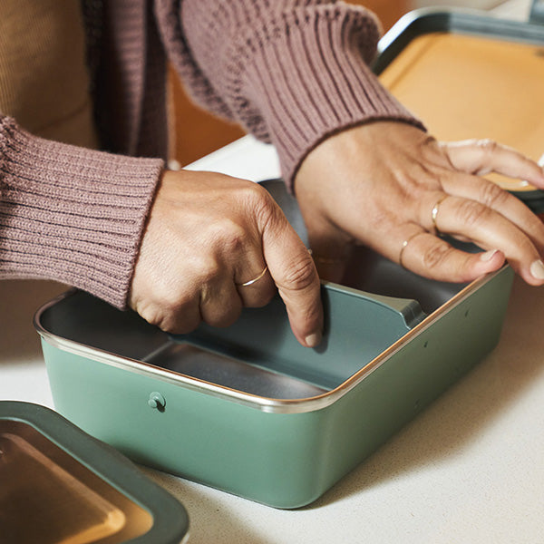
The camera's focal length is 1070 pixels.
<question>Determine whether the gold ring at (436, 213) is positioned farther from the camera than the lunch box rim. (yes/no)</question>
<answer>Yes.</answer>
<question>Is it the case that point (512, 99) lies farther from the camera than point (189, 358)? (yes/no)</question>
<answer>Yes.</answer>
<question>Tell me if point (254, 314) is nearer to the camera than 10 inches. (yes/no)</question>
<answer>No.</answer>
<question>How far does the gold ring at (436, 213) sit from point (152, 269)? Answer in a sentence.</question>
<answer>In the real scene, point (152, 269) and the gold ring at (436, 213) are separated by 6.5 inches, point to point.</answer>
